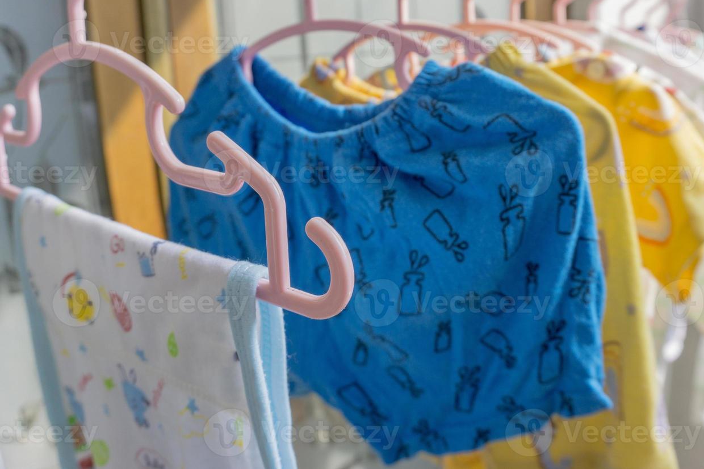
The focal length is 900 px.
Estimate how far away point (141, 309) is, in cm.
45.6
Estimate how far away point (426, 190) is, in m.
0.543
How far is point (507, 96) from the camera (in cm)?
51.0
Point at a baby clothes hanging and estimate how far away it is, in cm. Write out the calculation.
Location: (420, 247)
Edge pixels: (220, 64), (604, 408)
Span in pixels = sqrt((604 - 220)**2 + (408 - 64)**2) = 516 px
Physical span ~ 31.0 cm
Distance = focal length * physical span / span in pixels = 900 * 31.0 / 516 = 54.1 cm
